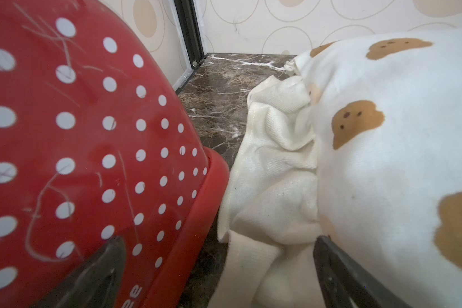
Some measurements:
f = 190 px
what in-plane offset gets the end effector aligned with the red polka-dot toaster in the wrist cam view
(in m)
Left 0.058 meters, then up 0.034 meters

